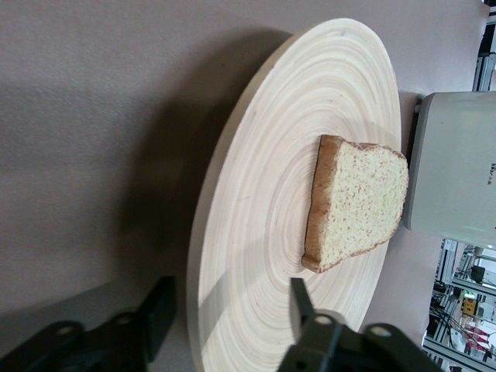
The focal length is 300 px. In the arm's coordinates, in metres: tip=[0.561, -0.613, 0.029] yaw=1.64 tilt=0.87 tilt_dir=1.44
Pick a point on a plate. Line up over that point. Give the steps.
Plate: at (256, 232)
Spot straight below the gripper: (226, 300)
Offset right in the picture ≈ 0.041 m
Offset up in the picture ≈ 0.025 m
Picture right, in the arm's axes = (cos(yaw), sin(yaw)) = (cos(1.64), sin(1.64)) = (-0.069, 0.998)
Picture up, in the arm's axes = (-sin(yaw), cos(yaw)) = (-0.998, -0.069)
Move = offset right · picture right + offset up · picture up = 0.041 · (-0.069, 0.998) + 0.025 · (-0.998, -0.069) = (-0.028, 0.039) m
Goal = tip + move = (0.561, -0.613) + (-0.028, 0.039) = (0.533, -0.574) m
Length of the move = √((-0.028)² + 0.039²) = 0.048 m
Already lined up (within 0.02 m)? 0.048 ≥ 0.02, so no
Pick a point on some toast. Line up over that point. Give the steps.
Toast: at (356, 201)
Spot straight below the gripper: (226, 300)
Offset right in the picture ≈ 0.164 m
Offset up in the picture ≈ 0.021 m
Picture right, in the arm's axes = (cos(yaw), sin(yaw)) = (cos(1.64), sin(1.64)) = (-0.069, 0.998)
Picture up, in the arm's axes = (-sin(yaw), cos(yaw)) = (-0.998, -0.069)
Move = offset right · picture right + offset up · picture up = 0.164 · (-0.069, 0.998) + 0.021 · (-0.998, -0.069) = (-0.032, 0.162) m
Goal = tip + move = (0.561, -0.613) + (-0.032, 0.162) = (0.529, -0.451) m
Length of the move = √((-0.032)² + 0.162²) = 0.165 m
Already lined up (within 0.02 m)? 0.165 ≥ 0.02, so no
